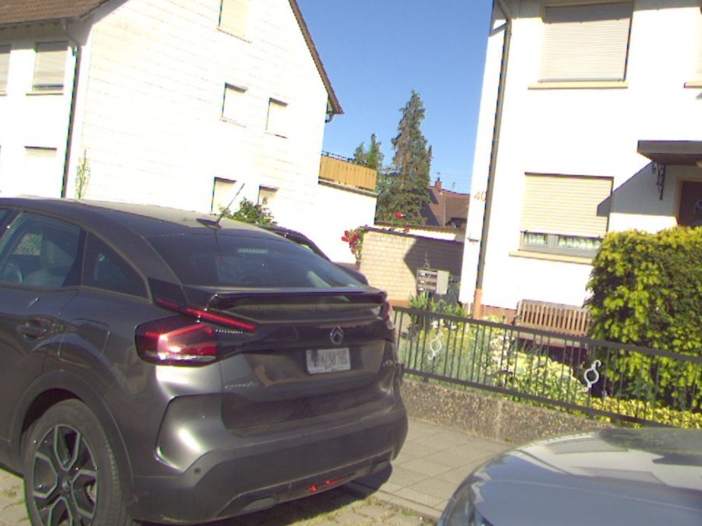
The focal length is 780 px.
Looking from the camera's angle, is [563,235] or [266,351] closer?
[266,351]

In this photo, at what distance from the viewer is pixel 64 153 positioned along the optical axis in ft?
68.2

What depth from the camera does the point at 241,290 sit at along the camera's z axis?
11.2 feet

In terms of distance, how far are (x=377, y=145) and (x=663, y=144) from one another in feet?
141

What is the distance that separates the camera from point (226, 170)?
24.0 m

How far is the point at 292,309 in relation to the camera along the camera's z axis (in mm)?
3596

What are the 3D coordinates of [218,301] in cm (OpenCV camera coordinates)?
(-53, 15, 327)

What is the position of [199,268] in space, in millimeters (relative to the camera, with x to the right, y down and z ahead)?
(-664, 22, 3587)

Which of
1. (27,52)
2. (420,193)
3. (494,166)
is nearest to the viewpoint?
(494,166)

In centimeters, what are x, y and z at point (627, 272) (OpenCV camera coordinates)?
(253, 8, 682)

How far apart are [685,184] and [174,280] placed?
965cm

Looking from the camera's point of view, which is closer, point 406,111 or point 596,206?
point 596,206

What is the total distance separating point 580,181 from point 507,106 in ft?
6.05

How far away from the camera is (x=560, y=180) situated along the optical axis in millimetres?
12311

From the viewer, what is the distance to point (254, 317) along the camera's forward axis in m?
3.38

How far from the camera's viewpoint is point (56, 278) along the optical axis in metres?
4.15

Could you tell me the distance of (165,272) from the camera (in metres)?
3.48

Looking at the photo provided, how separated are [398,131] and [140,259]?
4467cm

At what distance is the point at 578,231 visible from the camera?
12.1 meters

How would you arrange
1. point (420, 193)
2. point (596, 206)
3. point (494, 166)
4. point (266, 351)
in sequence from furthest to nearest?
point (420, 193) > point (494, 166) > point (596, 206) > point (266, 351)

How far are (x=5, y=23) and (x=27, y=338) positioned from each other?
20.8 m

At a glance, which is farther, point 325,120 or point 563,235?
point 325,120

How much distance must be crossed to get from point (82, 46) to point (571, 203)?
1380cm
